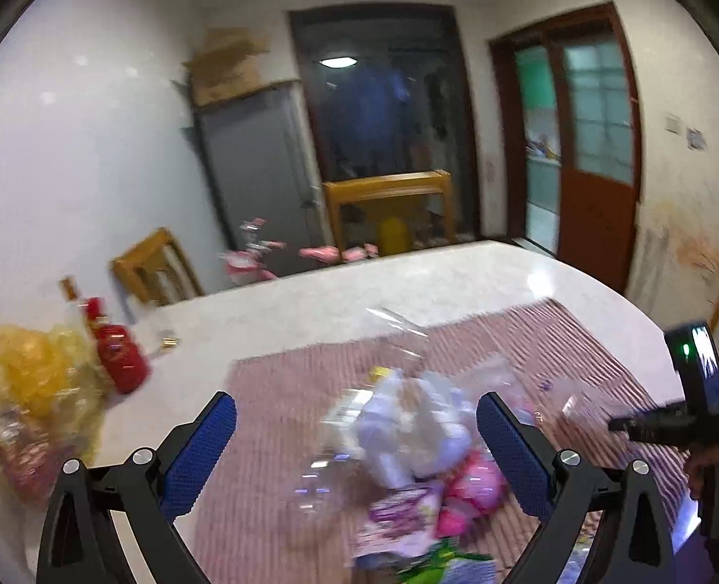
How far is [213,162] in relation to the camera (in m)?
1.557

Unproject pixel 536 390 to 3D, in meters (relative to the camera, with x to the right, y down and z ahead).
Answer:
(0.236, 0.127, 0.328)

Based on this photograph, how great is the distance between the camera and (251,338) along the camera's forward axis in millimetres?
546

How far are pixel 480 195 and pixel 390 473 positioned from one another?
2906 millimetres

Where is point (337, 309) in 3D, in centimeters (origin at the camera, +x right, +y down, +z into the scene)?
(-4.3, 3.5, 59.4)

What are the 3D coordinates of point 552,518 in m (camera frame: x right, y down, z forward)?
(0.044, 0.050, 0.041)

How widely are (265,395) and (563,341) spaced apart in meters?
0.477

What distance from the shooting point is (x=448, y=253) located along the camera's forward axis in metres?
0.763

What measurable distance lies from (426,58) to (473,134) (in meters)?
0.871

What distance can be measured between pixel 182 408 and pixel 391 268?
0.551m

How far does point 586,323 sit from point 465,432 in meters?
0.391

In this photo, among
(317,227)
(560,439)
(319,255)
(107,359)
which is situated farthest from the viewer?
(317,227)

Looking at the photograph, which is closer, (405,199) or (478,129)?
(405,199)

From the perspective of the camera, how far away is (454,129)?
2.486 meters

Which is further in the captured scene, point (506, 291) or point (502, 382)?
point (506, 291)

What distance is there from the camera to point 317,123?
2.215m

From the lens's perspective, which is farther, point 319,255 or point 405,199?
point 319,255

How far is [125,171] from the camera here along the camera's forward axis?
2.678 feet

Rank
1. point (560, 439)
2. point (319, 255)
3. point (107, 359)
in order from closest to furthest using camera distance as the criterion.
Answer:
point (560, 439) → point (107, 359) → point (319, 255)

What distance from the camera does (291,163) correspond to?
1.652m

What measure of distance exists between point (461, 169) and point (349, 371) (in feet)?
9.222

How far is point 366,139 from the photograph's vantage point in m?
2.443

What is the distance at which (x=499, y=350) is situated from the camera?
1.349 ft
